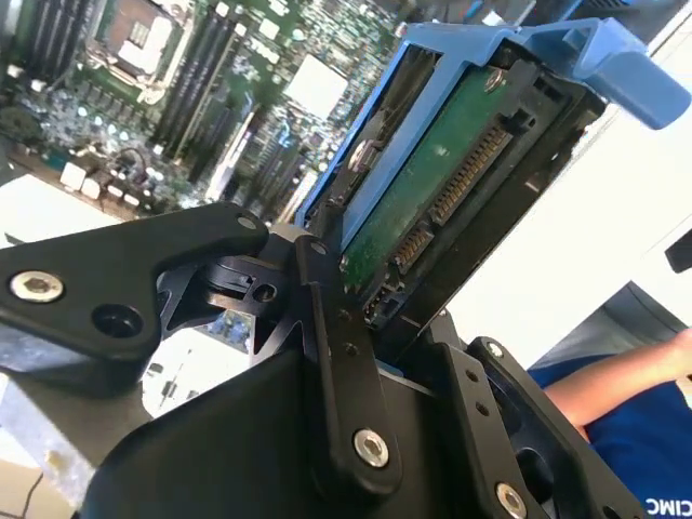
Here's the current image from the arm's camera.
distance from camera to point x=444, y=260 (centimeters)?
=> 10.4 cm
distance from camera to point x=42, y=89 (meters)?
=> 0.409 m
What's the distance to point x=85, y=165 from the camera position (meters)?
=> 0.436 m
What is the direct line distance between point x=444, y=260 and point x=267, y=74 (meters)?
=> 0.358 m
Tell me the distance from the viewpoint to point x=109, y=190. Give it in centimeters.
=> 44.4 cm
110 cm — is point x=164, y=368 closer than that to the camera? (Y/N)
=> Y
